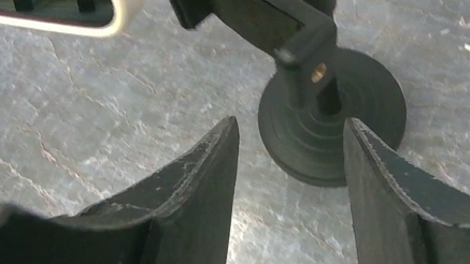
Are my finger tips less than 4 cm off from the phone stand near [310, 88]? Yes
